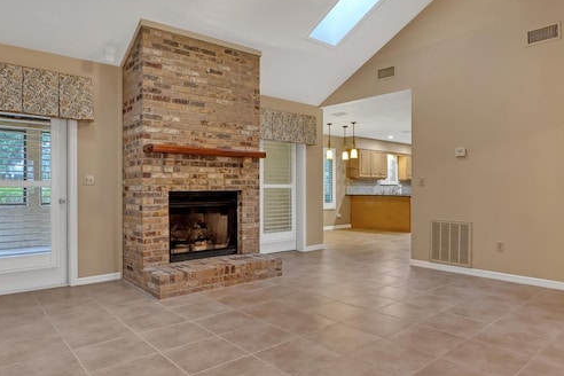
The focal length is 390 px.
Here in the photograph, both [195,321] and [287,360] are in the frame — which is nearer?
[287,360]

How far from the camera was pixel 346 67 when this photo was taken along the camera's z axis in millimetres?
6151

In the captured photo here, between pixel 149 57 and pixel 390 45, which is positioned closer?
pixel 149 57

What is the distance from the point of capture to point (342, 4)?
17.4 feet

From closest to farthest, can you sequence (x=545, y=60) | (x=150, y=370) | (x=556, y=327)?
(x=150, y=370) < (x=556, y=327) < (x=545, y=60)

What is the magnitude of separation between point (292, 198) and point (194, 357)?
175 inches

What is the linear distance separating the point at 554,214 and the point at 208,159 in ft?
13.5

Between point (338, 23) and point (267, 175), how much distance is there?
2719 millimetres

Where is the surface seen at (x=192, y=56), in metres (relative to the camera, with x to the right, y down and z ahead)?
(-1.08, -1.59, 4.79)

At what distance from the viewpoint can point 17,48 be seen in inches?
172

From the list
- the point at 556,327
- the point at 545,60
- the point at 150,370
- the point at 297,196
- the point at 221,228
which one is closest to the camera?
the point at 150,370

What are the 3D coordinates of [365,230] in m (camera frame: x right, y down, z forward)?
(2.16, 1.10, 10.11)

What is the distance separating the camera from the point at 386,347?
2.83m

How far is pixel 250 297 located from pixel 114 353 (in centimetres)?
155

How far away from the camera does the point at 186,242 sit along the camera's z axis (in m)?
5.12

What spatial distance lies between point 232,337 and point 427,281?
2715mm

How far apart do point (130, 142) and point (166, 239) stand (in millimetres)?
1230

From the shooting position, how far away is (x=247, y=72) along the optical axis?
209 inches

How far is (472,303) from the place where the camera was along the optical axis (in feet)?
12.6

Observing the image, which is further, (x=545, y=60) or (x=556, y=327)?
(x=545, y=60)

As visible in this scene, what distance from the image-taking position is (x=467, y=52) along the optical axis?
5.02 meters

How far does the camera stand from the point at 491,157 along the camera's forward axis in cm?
480

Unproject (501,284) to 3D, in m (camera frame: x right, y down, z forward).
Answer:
(2.59, 1.14, 4.54)
